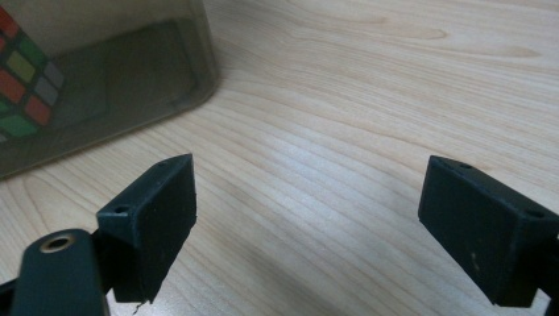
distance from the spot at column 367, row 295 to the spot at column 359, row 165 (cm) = 5.8
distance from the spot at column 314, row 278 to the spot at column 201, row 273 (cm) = 4.7
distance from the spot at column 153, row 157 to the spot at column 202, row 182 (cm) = 3.6
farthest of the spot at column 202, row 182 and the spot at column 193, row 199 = spot at column 202, row 182
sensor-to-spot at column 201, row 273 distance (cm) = 12.0
